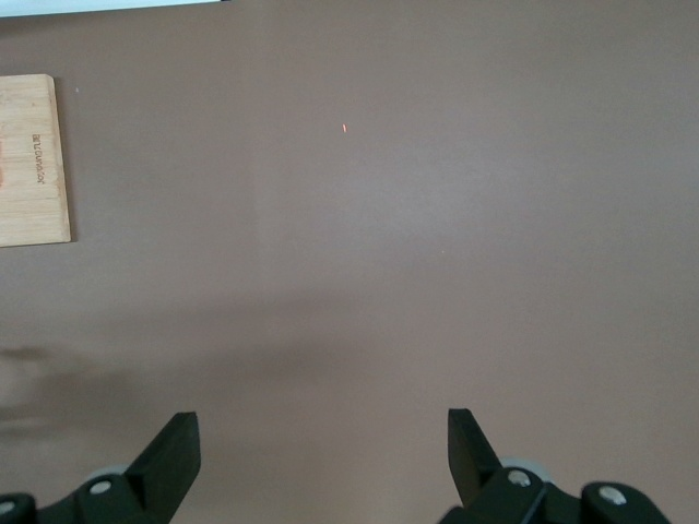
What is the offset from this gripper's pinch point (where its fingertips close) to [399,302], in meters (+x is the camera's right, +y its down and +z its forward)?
(0.080, -0.002, 0.464)

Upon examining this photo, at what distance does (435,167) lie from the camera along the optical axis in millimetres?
619

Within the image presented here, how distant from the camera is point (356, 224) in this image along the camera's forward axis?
623 mm

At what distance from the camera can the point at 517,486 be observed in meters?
0.101

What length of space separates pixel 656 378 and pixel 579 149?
365 millimetres

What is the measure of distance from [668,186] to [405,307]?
42.9 centimetres

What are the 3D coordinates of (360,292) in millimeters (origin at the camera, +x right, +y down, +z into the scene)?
(13, 42, 627)

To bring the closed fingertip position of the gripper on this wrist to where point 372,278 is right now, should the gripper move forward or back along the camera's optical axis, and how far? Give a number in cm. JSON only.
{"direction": "forward", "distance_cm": 46.2}

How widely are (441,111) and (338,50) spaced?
0.175 metres

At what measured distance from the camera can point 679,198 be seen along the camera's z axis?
2.035ft

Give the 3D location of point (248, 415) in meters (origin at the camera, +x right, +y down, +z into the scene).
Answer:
(-0.156, 0.229, 0.634)

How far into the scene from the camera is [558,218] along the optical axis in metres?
0.622

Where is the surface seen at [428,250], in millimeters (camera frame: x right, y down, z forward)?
(113, -19, 624)

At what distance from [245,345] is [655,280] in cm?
62.1

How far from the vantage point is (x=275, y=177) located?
2.034 feet

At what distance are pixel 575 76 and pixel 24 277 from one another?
86.8 cm

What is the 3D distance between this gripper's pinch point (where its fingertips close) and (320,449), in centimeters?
52.3

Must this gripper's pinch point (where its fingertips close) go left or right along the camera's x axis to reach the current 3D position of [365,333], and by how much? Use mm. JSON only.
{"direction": "right", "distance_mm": 30}

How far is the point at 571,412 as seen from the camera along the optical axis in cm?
63.4

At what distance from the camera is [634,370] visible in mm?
631

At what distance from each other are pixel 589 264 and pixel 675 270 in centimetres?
13.0

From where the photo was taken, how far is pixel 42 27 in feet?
2.007
